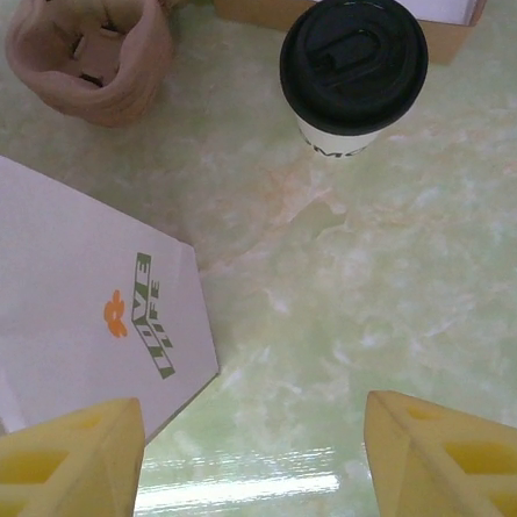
Suppose the takeout coffee gets flicked horizontally so it leaves the picture as soon as possible. Does it go right or left? -> right
If this image were split down the middle into two tiles, which tile would lack the empty pulp carrier, left or right? -> right
To make the empty pulp carrier's bounding box enclose the takeout coffee as well, do you extend it on the right or left side? -> right
